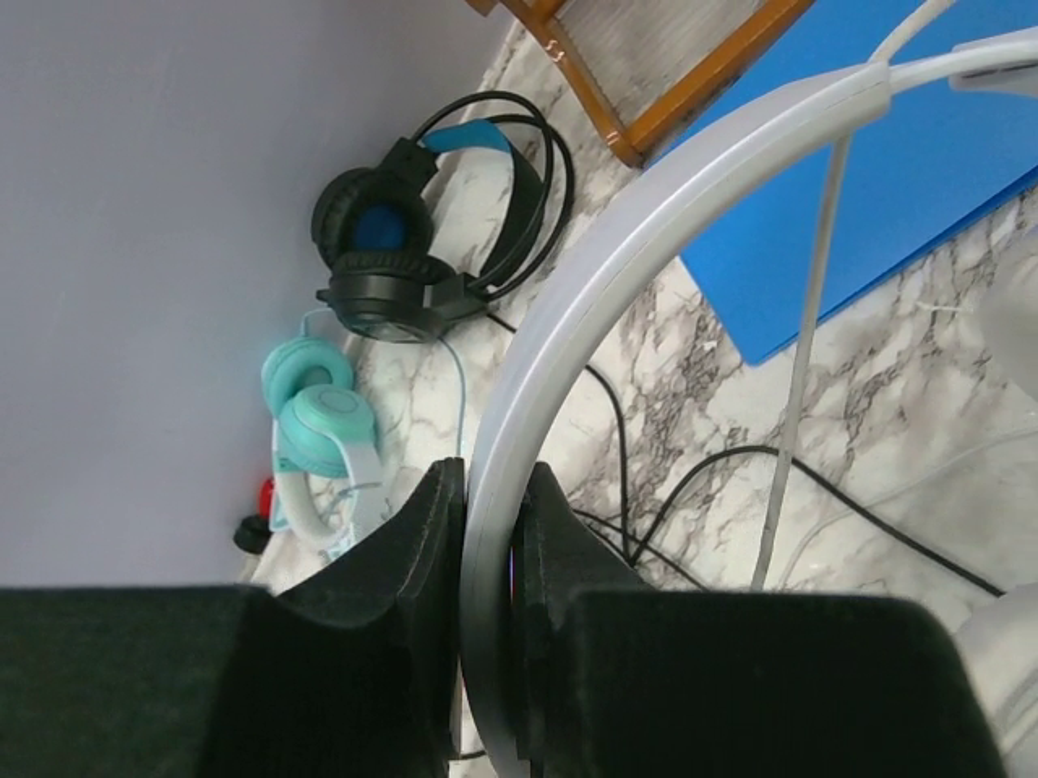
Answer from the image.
the black headset seen at column 391, row 292 - width - 22cm.
measured distance the black headset seen at column 391, row 292 to the teal headset seen at column 321, row 436 - 14cm.
